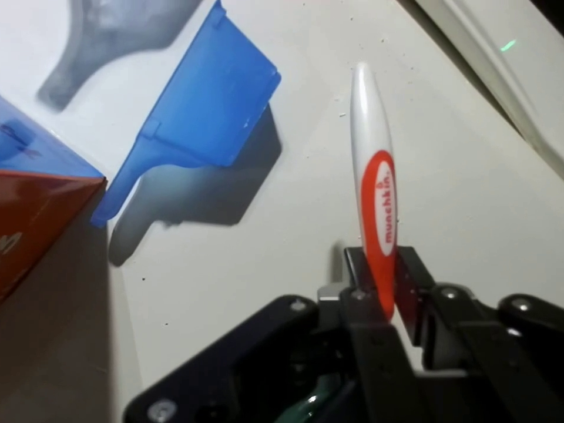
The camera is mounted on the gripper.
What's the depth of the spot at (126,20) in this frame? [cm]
25.7 cm
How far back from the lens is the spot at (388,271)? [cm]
14.1 cm
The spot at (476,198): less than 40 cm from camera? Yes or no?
yes
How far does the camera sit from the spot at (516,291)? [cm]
28.8 cm
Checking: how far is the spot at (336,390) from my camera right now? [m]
0.093 m
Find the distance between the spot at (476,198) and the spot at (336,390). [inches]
9.0 in
